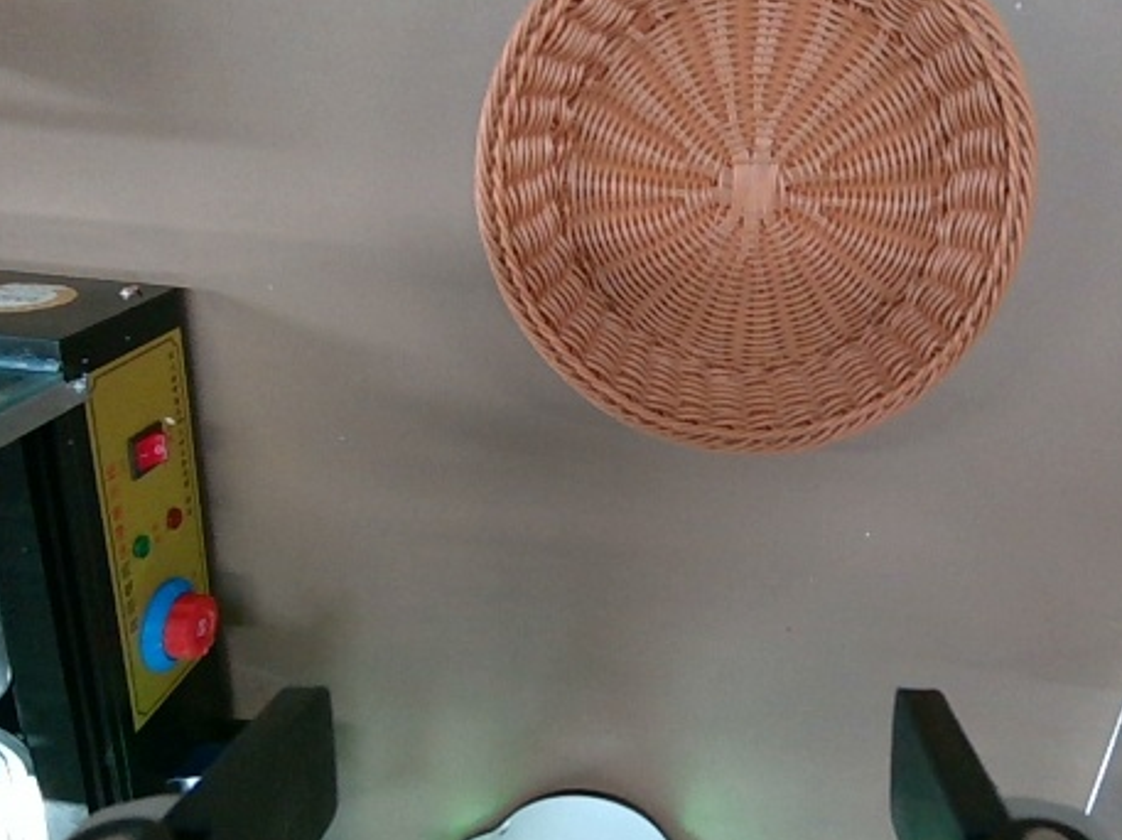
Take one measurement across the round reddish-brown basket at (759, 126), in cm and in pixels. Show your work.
Actual size ≈ 28.9 cm
Edge pixels: (477, 168), (1032, 168)
Apparent size = 1032 − 477 = 555 px
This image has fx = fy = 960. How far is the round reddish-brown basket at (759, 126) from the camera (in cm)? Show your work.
Distance = focal length × actual size / apparent size = 960 × 28.9 / 555 = 50.0 cm
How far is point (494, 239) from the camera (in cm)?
51.0
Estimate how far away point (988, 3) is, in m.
0.465
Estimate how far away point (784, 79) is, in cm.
52.1
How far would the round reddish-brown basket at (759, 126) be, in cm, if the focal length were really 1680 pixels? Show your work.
Distance = focal length × actual size / apparent size = 1680 × 28.9 / 555 = 87.5 cm
